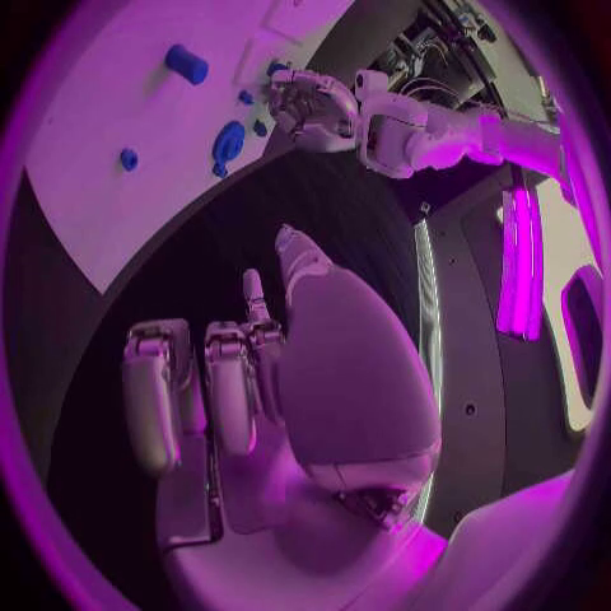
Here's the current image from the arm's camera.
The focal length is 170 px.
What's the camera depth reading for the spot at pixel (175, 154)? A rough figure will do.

14 cm.

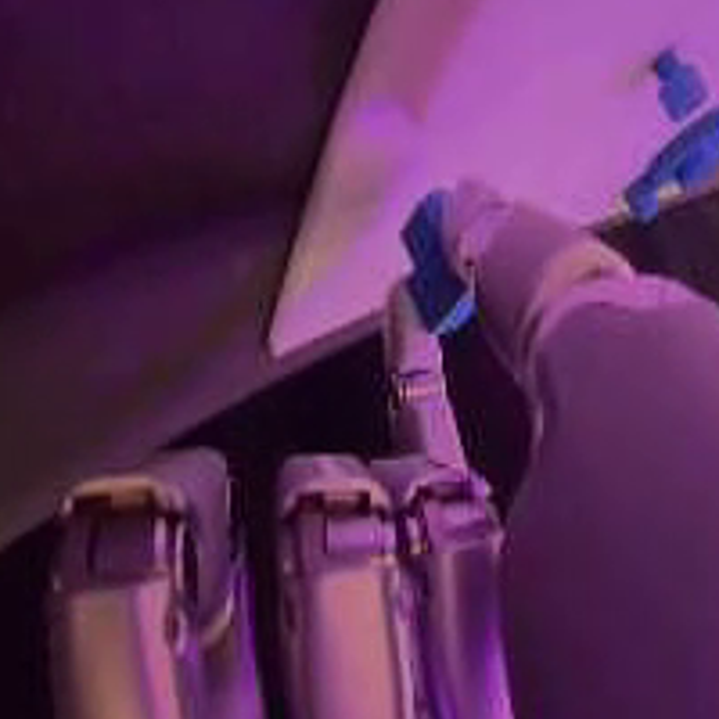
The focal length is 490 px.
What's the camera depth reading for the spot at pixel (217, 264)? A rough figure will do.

14 cm.

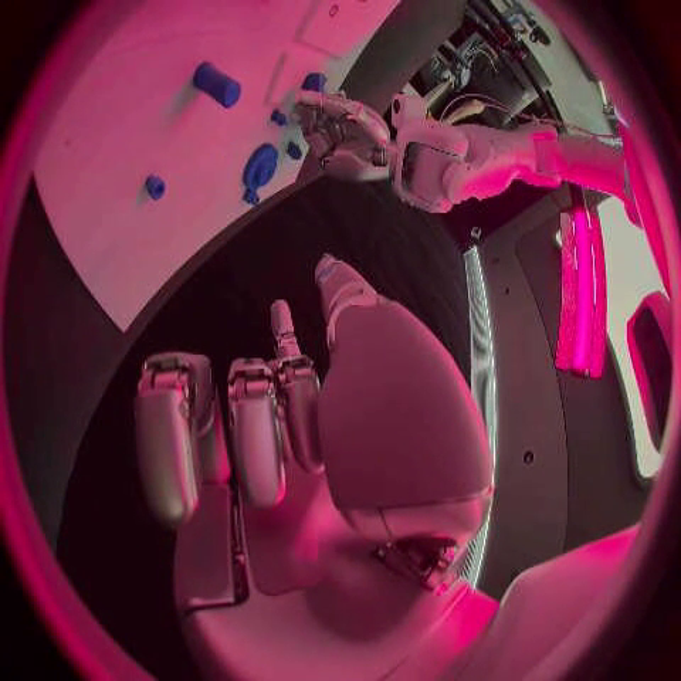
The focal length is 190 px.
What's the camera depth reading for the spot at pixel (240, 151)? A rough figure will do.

17 cm.

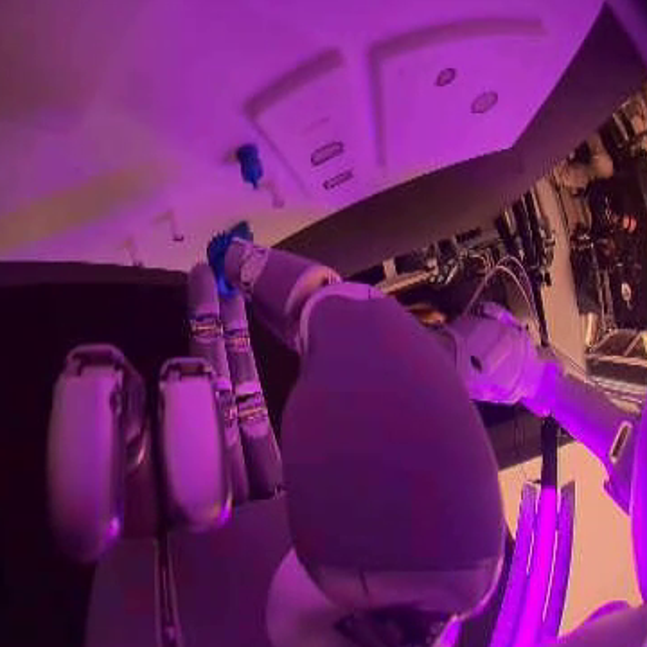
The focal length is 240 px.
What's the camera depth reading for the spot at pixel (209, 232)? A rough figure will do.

20 cm.

